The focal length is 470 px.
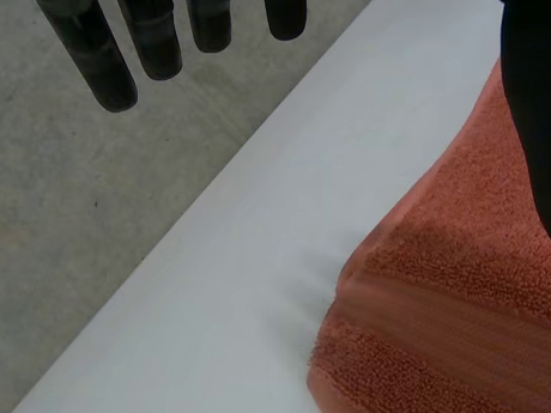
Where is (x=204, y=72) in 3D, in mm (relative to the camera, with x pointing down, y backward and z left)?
(-193, -684, 102)

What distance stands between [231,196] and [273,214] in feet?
0.476

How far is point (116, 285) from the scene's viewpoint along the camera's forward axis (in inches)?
26.51

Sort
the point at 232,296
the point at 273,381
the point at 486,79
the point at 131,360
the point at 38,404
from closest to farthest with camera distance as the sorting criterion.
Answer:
the point at 273,381
the point at 486,79
the point at 232,296
the point at 131,360
the point at 38,404

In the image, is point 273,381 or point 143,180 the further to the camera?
point 143,180

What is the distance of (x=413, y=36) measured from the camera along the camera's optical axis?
0.500m

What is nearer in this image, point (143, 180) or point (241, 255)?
point (241, 255)

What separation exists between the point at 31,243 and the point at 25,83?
205 millimetres

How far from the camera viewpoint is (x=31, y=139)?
2.006 feet

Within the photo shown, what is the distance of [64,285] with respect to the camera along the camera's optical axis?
64.8 centimetres

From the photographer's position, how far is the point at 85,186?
2.108ft

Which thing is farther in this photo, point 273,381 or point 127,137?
point 127,137

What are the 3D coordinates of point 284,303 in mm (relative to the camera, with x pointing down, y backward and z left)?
(67, -323, -6)

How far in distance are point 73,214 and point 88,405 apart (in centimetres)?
27.6

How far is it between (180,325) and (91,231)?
292 millimetres

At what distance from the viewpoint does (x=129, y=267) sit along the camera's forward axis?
26.70 inches

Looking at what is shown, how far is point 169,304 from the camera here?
47.9 cm

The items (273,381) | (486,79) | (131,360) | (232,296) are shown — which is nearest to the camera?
(273,381)

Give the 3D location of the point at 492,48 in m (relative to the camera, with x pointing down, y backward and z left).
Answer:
(-0.123, -0.355, -0.169)

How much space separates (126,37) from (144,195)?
21.3cm

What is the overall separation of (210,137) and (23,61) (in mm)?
252

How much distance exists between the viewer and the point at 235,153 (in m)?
0.717

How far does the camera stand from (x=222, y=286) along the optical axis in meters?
0.413
